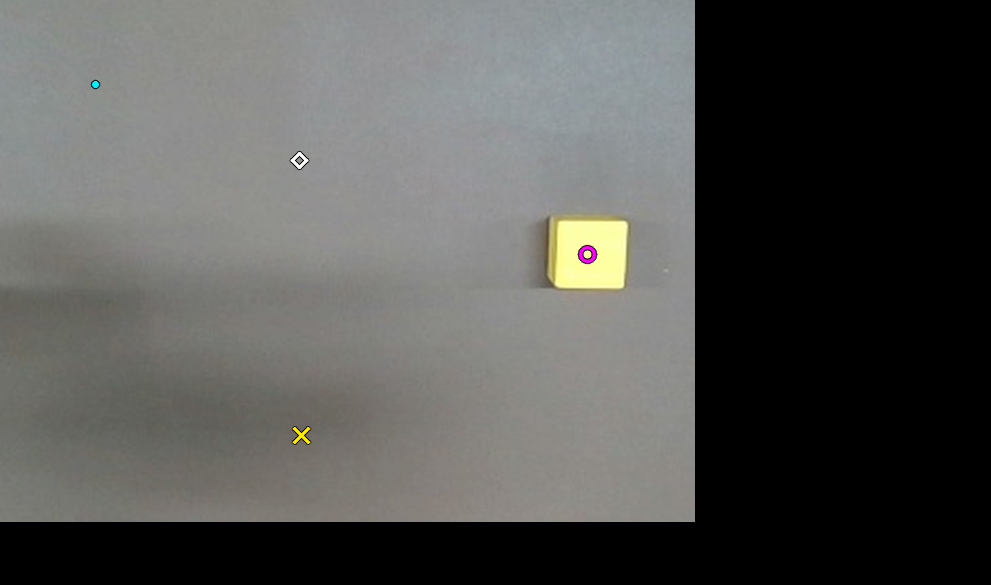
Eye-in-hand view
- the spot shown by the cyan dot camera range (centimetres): 64.4
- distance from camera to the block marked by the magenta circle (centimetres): 56.6
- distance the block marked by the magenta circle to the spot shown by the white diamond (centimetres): 22.8
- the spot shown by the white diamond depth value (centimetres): 63.1
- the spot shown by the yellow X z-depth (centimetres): 65.7
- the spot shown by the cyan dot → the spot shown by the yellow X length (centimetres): 31.5
